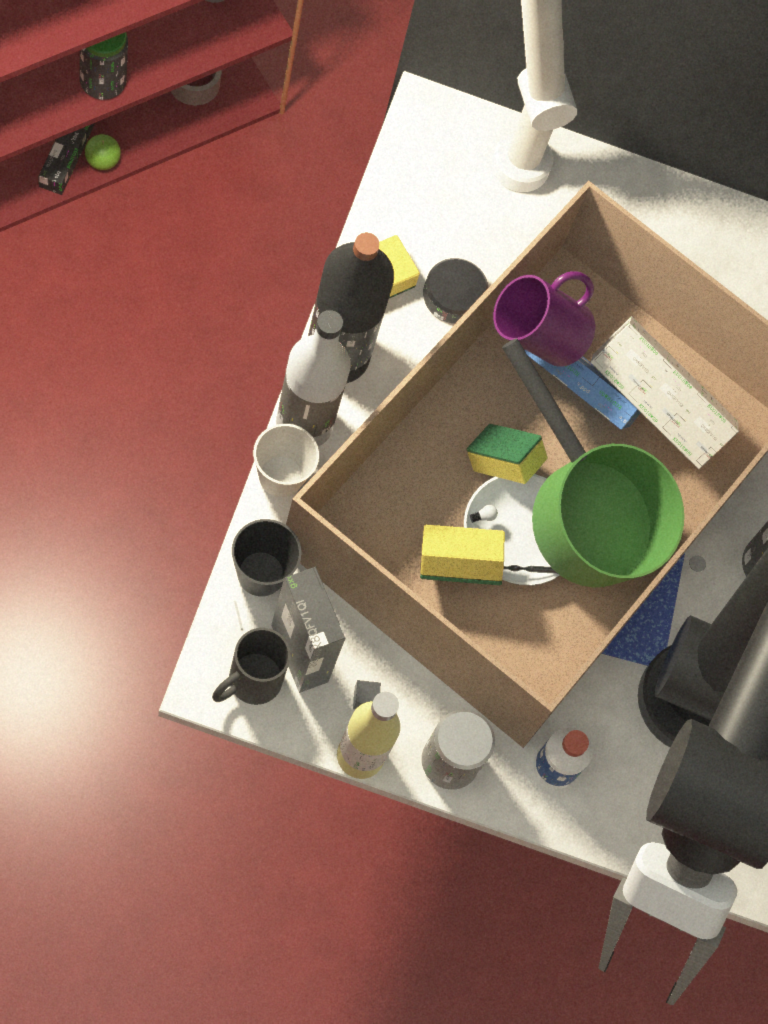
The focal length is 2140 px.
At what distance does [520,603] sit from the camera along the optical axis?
2.74 metres

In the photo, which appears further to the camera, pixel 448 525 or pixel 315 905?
pixel 315 905

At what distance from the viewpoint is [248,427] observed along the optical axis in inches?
145.97

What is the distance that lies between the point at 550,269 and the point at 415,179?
22.5cm

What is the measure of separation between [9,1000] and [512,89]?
1.58 m

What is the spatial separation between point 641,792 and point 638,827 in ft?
0.15

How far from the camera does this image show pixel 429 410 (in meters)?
2.82

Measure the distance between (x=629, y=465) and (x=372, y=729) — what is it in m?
0.52

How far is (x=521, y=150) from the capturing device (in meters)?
2.90

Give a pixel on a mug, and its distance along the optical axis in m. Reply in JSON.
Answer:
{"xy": [546, 318], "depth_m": 2.647}

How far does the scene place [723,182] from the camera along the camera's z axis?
3.00 m

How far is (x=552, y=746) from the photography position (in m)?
2.59

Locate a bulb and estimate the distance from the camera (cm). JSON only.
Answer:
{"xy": [485, 514], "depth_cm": 273.8}

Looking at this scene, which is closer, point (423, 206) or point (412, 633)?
point (412, 633)

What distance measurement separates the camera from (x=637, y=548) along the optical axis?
275.3 centimetres

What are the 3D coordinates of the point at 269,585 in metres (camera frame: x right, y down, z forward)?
(-0.140, 0.090, 2.626)

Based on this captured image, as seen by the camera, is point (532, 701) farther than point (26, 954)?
No

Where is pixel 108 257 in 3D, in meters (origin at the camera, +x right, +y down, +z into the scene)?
(-0.488, -0.450, 3.788)

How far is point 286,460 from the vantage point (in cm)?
276.8
